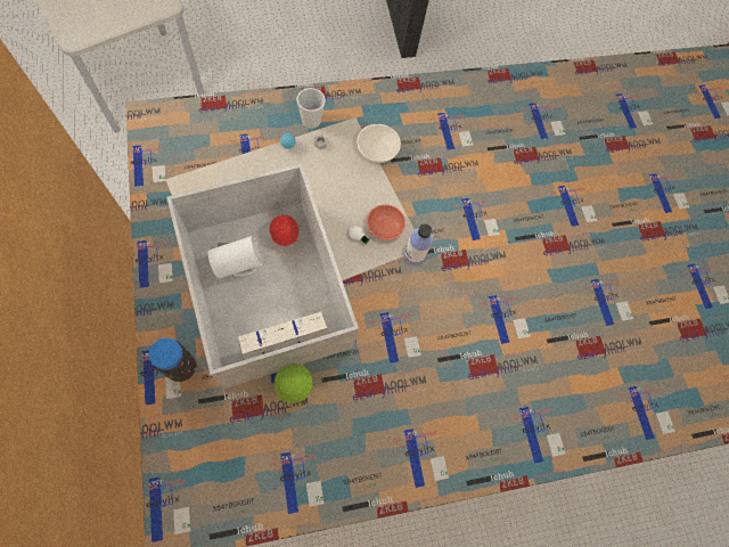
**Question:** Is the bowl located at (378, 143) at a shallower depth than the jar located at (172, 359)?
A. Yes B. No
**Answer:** B

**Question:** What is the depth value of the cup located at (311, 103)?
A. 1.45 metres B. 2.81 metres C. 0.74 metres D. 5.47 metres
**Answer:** A

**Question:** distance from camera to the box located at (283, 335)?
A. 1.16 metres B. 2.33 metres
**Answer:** A

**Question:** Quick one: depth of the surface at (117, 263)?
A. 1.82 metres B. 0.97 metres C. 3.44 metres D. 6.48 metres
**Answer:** A

